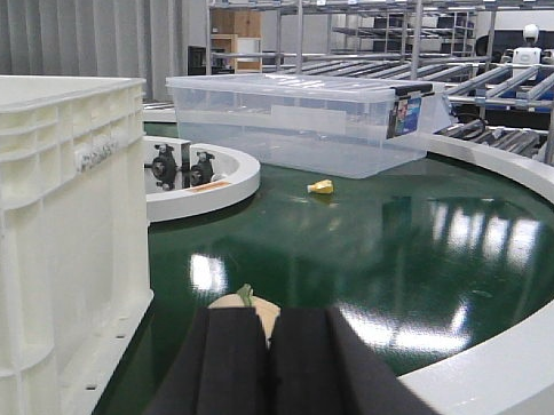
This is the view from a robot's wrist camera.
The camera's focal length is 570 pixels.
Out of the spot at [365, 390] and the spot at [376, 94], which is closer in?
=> the spot at [365, 390]
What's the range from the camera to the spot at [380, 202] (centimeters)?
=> 87.1 centimeters
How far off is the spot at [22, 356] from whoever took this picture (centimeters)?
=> 31.1 centimeters
